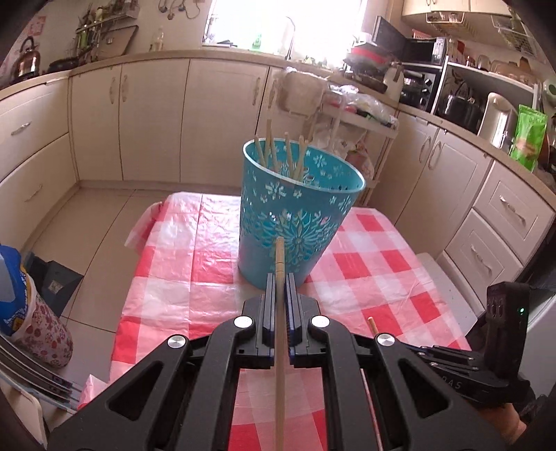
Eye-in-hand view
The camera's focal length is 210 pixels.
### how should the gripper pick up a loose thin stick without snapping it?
Close gently around the middle of the stick and lift it without bending it.

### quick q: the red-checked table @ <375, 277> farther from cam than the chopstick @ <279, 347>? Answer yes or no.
Yes.

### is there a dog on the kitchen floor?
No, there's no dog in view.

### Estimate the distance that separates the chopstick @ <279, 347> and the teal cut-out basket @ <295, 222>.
107 mm.

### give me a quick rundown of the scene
It's a kitchen with pale cabinets and drawers around a table covered in a red and white checked cloth. A teal container with small cut-outs stands on the table with thin sticks in it, and dark gripper fingers are in the foreground. The counters behind hold a kettle and various other kitchen items.

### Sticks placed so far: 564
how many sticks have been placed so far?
564 sticks

